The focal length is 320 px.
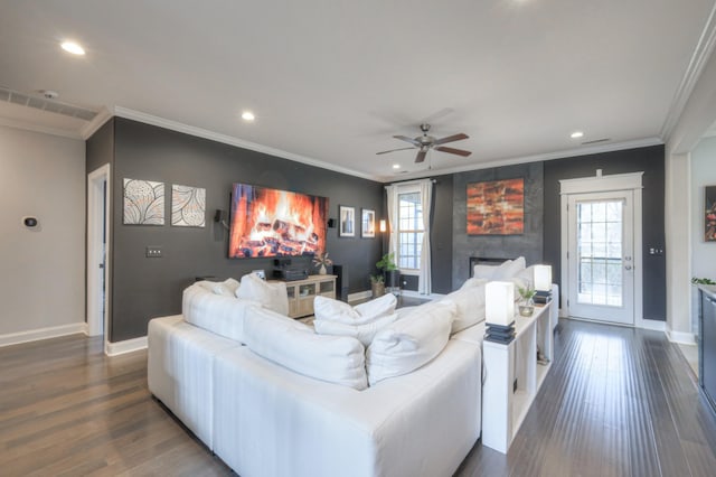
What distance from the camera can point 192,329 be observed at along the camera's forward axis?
228cm

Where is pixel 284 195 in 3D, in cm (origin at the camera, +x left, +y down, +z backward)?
(122, -72, -533)

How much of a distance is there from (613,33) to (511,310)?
81.6 inches

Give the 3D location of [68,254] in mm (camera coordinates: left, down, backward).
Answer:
(3915, 220, -4320)

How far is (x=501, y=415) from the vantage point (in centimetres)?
200

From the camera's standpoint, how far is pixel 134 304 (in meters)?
3.72

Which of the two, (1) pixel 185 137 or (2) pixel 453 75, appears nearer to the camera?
(2) pixel 453 75

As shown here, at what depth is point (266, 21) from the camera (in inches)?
84.6

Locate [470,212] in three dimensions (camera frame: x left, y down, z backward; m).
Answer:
(-2.23, -0.52, -6.34)

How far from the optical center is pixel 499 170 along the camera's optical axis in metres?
6.00

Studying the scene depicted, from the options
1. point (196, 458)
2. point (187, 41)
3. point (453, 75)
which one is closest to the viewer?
point (196, 458)

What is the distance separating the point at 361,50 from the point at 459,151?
204 centimetres

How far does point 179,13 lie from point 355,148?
3255 mm

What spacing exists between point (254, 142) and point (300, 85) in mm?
2106

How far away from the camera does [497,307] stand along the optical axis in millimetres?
2045

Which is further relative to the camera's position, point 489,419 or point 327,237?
point 327,237

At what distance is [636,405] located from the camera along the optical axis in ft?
8.38

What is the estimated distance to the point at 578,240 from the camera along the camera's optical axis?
527 centimetres

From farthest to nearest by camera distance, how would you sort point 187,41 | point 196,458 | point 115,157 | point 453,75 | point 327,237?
point 327,237, point 115,157, point 453,75, point 187,41, point 196,458

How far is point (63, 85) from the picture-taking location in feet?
9.86

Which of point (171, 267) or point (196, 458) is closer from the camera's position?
point (196, 458)

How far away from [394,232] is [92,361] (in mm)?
5619

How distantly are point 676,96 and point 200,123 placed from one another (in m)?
5.27
